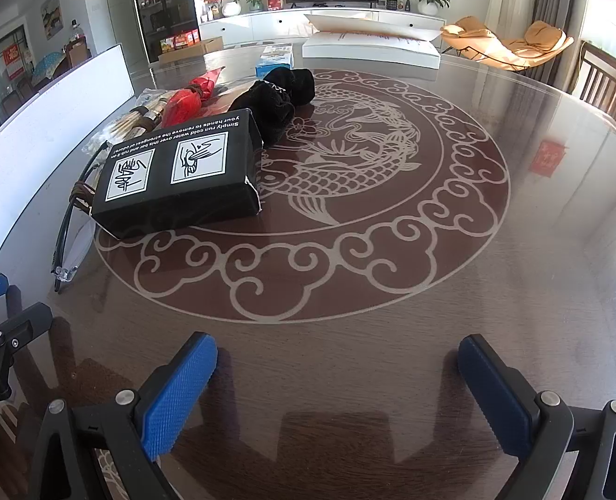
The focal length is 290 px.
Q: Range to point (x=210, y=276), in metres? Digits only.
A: 0.140
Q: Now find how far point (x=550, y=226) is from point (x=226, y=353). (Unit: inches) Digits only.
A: 8.2
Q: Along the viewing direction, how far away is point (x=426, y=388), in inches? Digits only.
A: 3.9
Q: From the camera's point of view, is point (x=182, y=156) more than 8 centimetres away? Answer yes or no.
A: Yes
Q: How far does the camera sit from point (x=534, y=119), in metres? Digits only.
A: 0.241
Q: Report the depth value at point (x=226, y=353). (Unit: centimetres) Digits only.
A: 11.5
